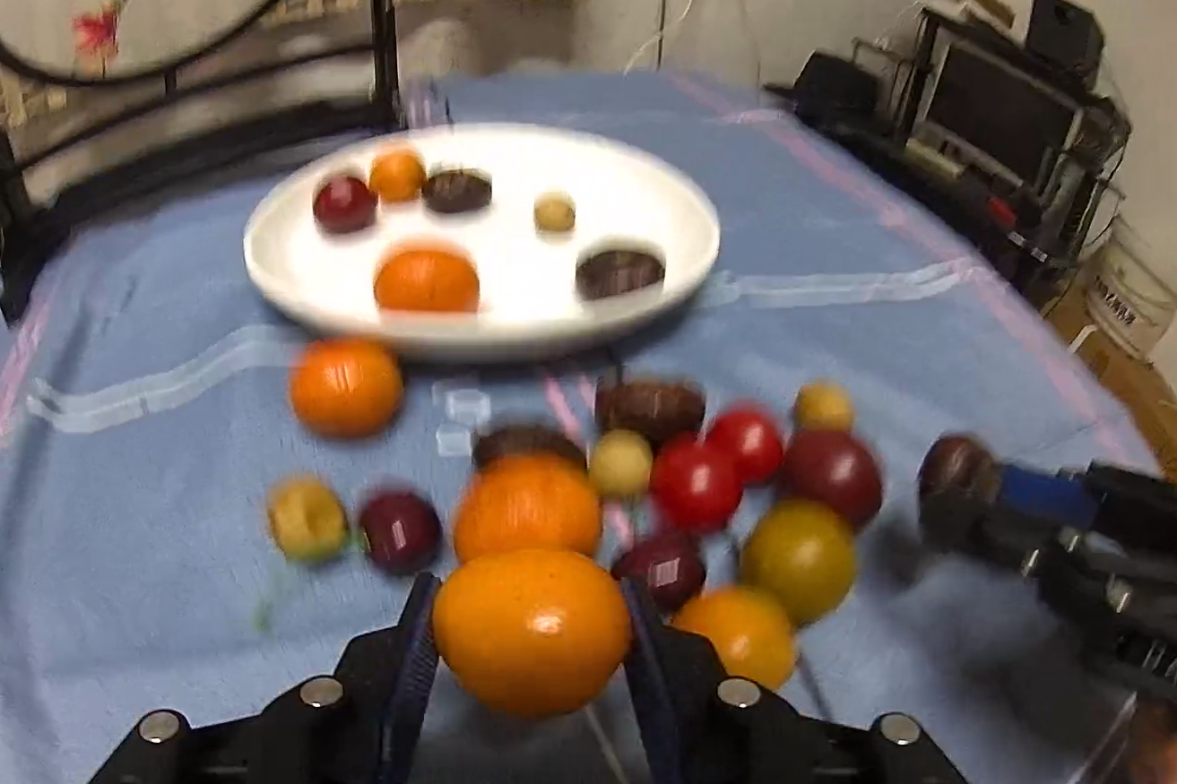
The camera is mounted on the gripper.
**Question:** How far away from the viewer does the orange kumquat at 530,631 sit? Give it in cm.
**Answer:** 9.3 centimetres

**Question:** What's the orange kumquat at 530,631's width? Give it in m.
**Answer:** 0.037 metres

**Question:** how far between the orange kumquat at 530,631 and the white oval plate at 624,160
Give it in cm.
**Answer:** 33.0 centimetres

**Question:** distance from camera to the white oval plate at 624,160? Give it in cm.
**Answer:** 32.5 centimetres

